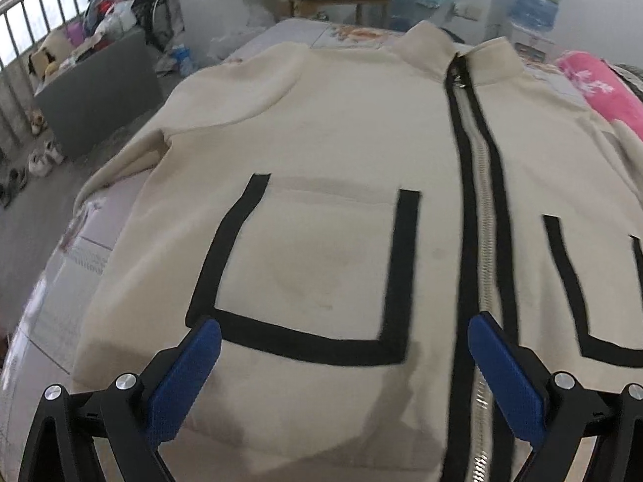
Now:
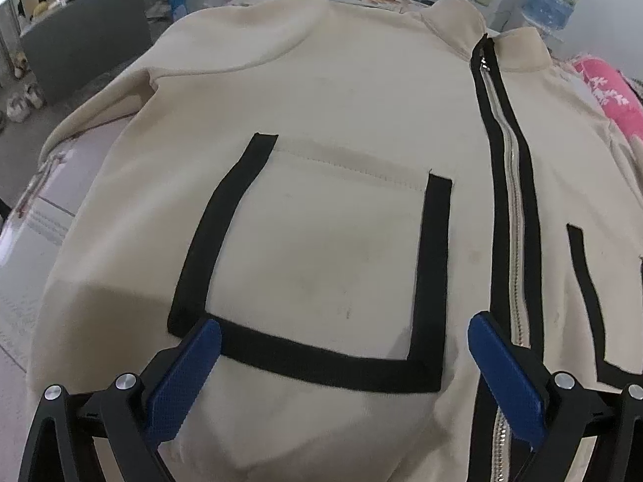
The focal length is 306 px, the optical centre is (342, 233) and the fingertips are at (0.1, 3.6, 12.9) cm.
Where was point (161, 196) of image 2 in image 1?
[181, 229]
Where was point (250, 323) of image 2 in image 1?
[251, 315]
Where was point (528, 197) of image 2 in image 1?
[498, 196]
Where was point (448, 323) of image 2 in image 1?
[415, 309]
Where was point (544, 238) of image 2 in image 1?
[515, 230]
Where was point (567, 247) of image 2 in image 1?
[542, 236]
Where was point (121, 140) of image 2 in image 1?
[145, 188]
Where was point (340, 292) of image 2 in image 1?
[323, 290]
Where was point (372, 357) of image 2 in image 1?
[349, 338]
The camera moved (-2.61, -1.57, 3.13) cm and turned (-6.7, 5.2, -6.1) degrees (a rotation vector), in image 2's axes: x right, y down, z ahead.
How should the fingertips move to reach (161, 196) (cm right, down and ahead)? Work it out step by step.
In image 1: (181, 229)
Lens distortion: too large to triangulate
Depth by eye ≈ 13.2 cm
Right of the camera ≈ -9.0 cm
Down from the camera ≈ -1.8 cm
From the fingertips = (right, down, depth) - fingertips = (-9.0, -1.8, 13.2) - (0.1, 3.6, 12.9) = (-9.1, -5.4, 0.3) cm
Would closing now pinch that exact spot? no
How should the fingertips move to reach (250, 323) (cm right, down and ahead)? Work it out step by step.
In image 1: (251, 315)
Lens distortion: small
Corrected for the turn = (251, 315) rotated by (6.7, -5.2, 6.1) degrees = (216, 268)
Parallax in y = 268 - 323 = -55 px
Pixels from centre = 268 - 233 = 35 px
Depth = (focal length · move down - pixels from centre · move ahead) / parallax = (306 · (-1.57) - 35 · 3.13) / (-55) = (-480.42 - 109.55) / (-55) = -589.97 / (-55) = 10.7 cm
Right of the camera ≈ -3.4 cm
Down from the camera ≈ 3.4 cm
From the fingertips = (right, down, depth) - fingertips = (-3.4, 3.4, 10.7) - (0.1, 3.6, 12.9) = (-3.5, -0.2, -2.2) cm
Would closing now pinch that exact spot? maybe
